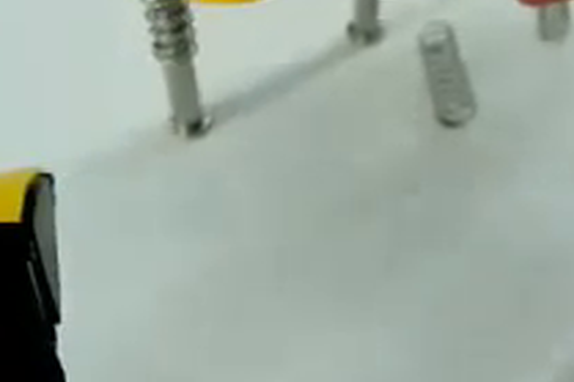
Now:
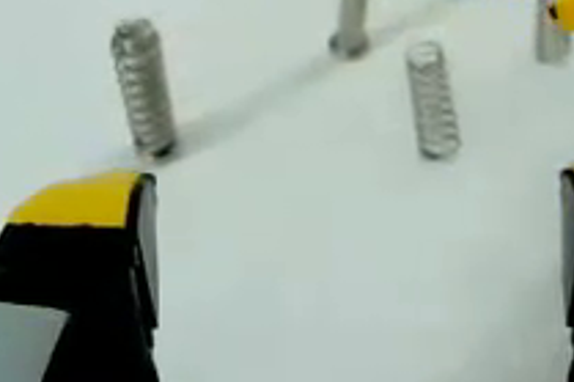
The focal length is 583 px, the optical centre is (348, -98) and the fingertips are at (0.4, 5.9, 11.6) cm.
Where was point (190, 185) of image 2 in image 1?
[216, 161]
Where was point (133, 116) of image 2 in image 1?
[170, 91]
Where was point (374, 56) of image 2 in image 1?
[389, 39]
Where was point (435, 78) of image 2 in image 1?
[446, 55]
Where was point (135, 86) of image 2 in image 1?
[171, 61]
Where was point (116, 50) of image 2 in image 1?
[150, 25]
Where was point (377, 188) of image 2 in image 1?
[394, 156]
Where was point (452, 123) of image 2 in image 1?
[465, 94]
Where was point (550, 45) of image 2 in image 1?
[552, 24]
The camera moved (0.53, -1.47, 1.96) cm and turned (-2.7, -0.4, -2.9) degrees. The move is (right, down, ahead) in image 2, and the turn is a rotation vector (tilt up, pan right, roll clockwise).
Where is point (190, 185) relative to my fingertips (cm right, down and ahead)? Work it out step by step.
In image 1: (216, 161)
Lens distortion: too large to triangulate
Depth ≈ 17.6 cm
Right of the camera ≈ -5.4 cm
Down from the camera ≈ 9.6 cm
Offset = (right, down, depth) − fingertips = (-5.4, 9.6, 17.6) − (0.4, 5.9, 11.6) = (-5.8, 3.7, 6.0) cm
Between the fingers? no
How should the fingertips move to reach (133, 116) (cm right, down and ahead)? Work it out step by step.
In image 1: (170, 91)
Lens distortion: too large to triangulate
Depth ≈ 17.3 cm
Right of the camera ≈ -7.1 cm
Down from the camera ≈ 7.0 cm
Offset = (right, down, depth) − fingertips = (-7.1, 7.0, 17.3) − (0.4, 5.9, 11.6) = (-7.5, 1.1, 5.7) cm
Between the fingers? no
